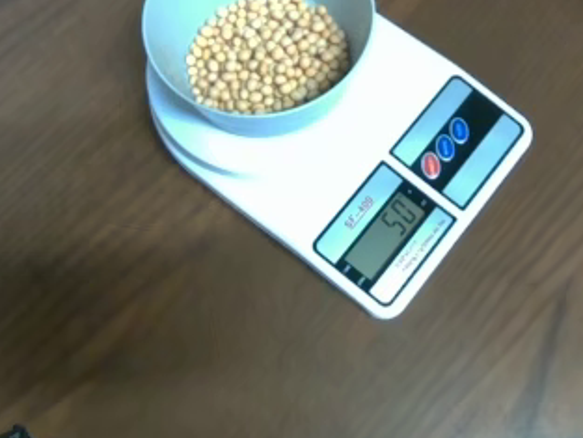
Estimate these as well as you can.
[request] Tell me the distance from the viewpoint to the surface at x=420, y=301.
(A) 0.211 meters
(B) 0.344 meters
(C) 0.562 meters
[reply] B
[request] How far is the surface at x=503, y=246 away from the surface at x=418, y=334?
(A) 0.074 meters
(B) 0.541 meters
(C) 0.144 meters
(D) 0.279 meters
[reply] A
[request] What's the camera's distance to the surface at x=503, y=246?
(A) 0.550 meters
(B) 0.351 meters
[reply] B
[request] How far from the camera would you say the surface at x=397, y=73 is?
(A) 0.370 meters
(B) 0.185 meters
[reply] A
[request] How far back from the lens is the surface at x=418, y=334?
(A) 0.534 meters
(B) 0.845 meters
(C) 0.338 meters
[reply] C
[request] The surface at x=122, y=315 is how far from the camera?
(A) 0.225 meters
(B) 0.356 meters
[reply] B
